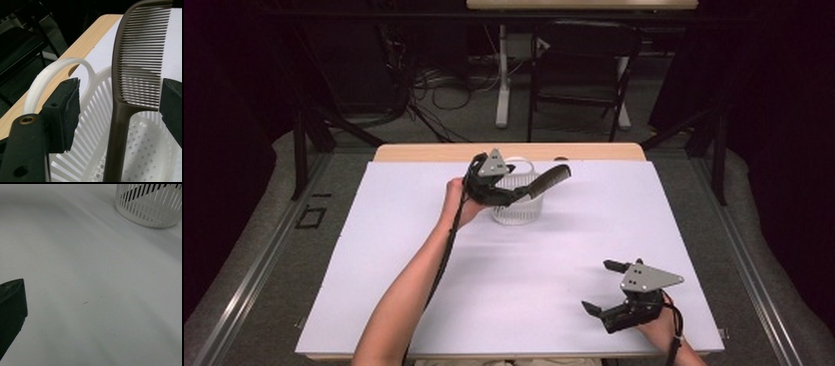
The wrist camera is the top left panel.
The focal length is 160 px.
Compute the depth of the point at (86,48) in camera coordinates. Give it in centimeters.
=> Close to 39.7 cm.
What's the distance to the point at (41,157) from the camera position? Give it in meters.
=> The depth is 0.056 m.
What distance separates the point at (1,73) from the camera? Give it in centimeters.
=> That's 88.5 cm.
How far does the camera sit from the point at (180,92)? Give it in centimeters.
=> Somewhere near 8.5 cm.
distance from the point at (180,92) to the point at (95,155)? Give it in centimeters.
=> That's roughly 14.5 cm.
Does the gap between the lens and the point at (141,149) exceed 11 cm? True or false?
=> True.
